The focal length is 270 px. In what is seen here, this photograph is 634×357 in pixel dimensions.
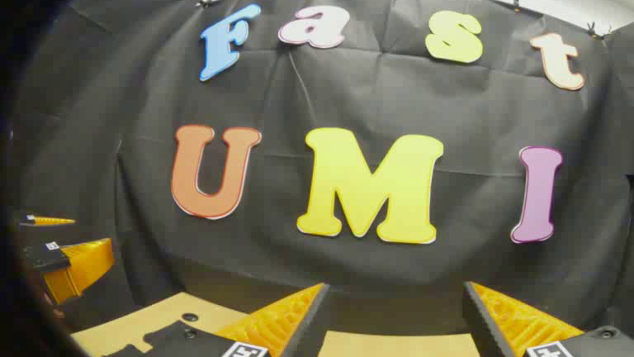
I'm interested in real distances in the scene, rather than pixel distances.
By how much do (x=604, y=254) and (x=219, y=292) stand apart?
4.154 ft

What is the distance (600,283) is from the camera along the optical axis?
16.84 inches

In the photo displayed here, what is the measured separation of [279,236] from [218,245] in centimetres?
19.4

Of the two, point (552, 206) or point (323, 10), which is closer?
point (552, 206)

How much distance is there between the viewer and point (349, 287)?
642 millimetres

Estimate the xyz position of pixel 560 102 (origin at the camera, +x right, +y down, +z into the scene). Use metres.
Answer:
(0.750, -0.295, 0.546)

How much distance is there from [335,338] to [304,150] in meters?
0.60

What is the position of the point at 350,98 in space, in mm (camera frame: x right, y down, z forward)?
(82, -245, 690)

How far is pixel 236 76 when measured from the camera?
2.523 feet

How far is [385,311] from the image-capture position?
617mm

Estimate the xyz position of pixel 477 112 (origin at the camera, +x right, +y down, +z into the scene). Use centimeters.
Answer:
(43.1, -21.3, 61.2)

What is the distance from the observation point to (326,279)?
0.67m

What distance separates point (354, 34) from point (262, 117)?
40.5 centimetres

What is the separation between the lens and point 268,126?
2.474 feet

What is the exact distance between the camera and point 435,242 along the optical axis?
600 mm

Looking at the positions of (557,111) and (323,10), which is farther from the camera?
(323,10)

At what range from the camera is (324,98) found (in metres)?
0.71

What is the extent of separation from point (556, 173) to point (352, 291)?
0.71m

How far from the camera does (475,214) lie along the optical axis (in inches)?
23.11

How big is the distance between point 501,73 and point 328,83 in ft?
1.75
